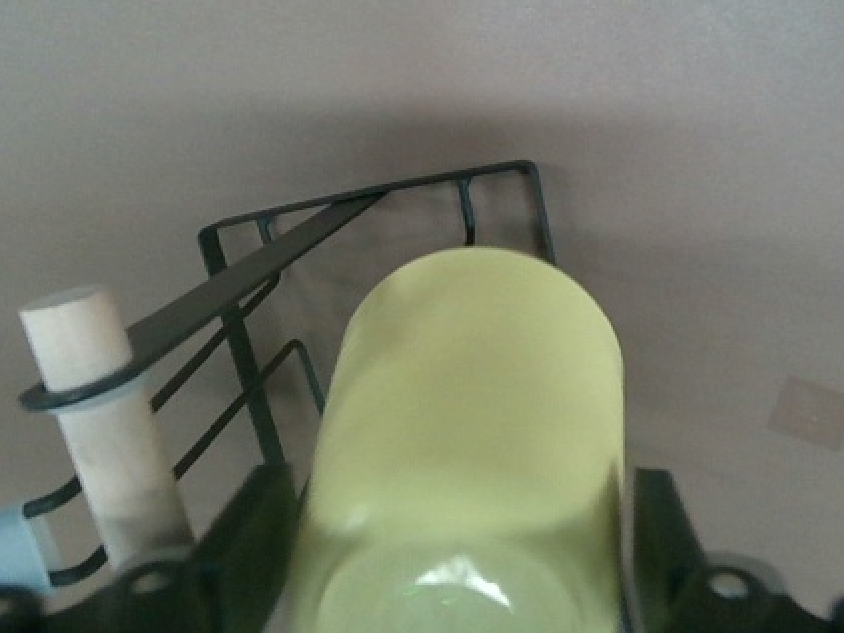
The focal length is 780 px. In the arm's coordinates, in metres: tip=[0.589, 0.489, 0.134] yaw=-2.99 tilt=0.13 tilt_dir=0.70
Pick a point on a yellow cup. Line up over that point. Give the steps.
Yellow cup: at (463, 398)
Spot straight below the gripper: (468, 502)
Offset right in the image ≈ 0.001 m
Offset up in the image ≈ 0.025 m
Image right, in the arm's axes = (cos(yaw), sin(yaw)) = (cos(-2.99), sin(-2.99)) = (-0.989, -0.151)
Image up, in the arm's axes = (-sin(yaw), cos(yaw)) = (0.151, -0.989)
Move = offset right * image right + offset up * image up = 0.001 * (-0.989, -0.151) + 0.025 * (0.151, -0.989) = (0.003, -0.025) m
New position = tip + move = (0.589, 0.489) + (0.003, -0.025) = (0.592, 0.464) m
Length of the move = sqrt(0.003^2 + (-0.025)^2) = 0.025 m
Lined up to begin with (within 0.02 m)? 0.025 >= 0.02, so no
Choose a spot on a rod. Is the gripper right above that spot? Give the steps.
Rod: at (124, 466)
Spot straight below the gripper: (468, 502)
Offset right in the image ≈ -0.052 m
Offset up in the image ≈ 0.025 m
Image right, in the arm's axes = (cos(yaw), sin(yaw)) = (cos(-2.99), sin(-2.99)) = (-0.989, -0.151)
Image up, in the arm's axes = (-sin(yaw), cos(yaw)) = (0.151, -0.989)
Move = offset right * image right + offset up * image up = -0.052 * (-0.989, -0.151) + 0.025 * (0.151, -0.989) = (0.055, -0.017) m
New position = tip + move = (0.589, 0.489) + (0.055, -0.017) = (0.644, 0.472) m
Length of the move = sqrt(0.055^2 + (-0.017)^2) = 0.058 m
Lined up (within 0.02 m)? 0.058 >= 0.02, so no
